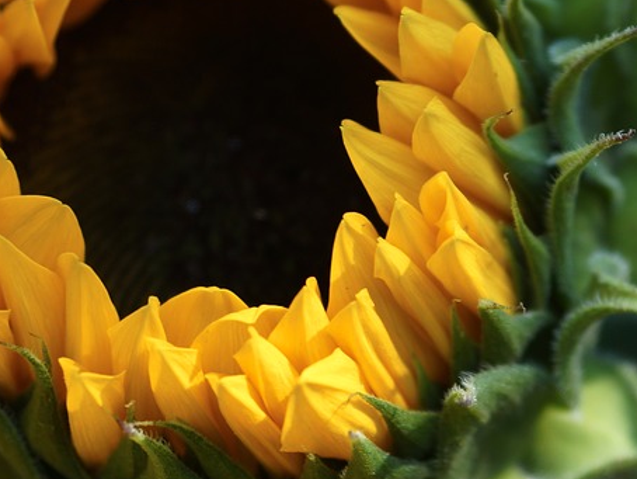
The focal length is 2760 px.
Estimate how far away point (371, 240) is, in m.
0.411
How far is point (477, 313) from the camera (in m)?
0.413
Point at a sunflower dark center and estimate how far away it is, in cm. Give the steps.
Pixel: (198, 136)
Opposite edges: (16, 166), (371, 108)
Apparent size = √((371 - 16)² + (166 - 108)²) = 360 px
Real size ≈ 5.8 cm
Distance from the camera = focal length · real size / apparent size = 2760 · 5.8 / 360 = 44.5 cm
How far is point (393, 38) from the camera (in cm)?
43.2
